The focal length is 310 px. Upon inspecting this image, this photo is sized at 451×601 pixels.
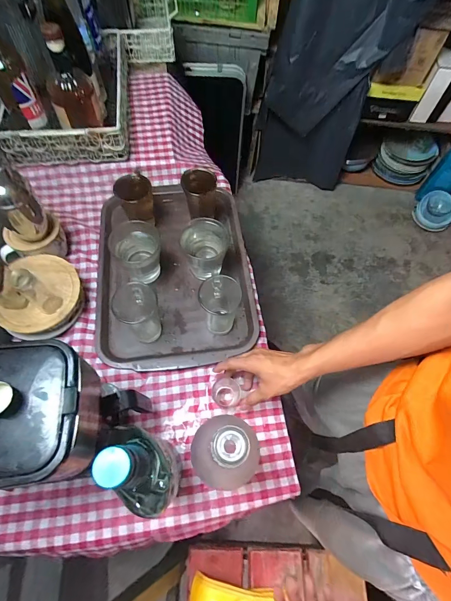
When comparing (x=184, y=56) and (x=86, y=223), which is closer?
(x=86, y=223)

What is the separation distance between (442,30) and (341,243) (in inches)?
31.09

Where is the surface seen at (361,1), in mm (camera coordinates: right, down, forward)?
(436, -958, 1027)

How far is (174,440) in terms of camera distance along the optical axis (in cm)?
51.6

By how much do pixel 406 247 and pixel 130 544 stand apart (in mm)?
1586

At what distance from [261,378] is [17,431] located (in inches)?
12.11

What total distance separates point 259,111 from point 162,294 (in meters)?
1.15

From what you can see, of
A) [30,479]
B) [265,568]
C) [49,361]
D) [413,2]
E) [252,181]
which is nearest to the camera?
[30,479]

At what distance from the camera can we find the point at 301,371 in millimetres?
451

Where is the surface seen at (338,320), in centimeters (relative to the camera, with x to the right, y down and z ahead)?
(48.7, 8.9, 135.4)

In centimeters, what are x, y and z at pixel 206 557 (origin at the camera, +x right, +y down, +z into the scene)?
(-4.0, 54.2, 65.5)

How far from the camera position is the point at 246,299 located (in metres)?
0.63

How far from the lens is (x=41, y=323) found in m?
0.54

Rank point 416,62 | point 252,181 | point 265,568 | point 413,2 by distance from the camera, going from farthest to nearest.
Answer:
1. point 252,181
2. point 416,62
3. point 413,2
4. point 265,568

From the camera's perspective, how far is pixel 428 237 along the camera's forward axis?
5.029 feet

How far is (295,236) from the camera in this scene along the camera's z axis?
1.56 meters

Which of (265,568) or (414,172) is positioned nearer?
(265,568)

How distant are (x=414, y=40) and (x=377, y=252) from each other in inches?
30.87

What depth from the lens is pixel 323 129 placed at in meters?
1.47

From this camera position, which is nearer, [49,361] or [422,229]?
[49,361]

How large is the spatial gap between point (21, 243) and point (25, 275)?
0.14m

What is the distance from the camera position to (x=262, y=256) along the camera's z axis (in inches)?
58.97

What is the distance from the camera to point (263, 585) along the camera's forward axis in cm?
62.2
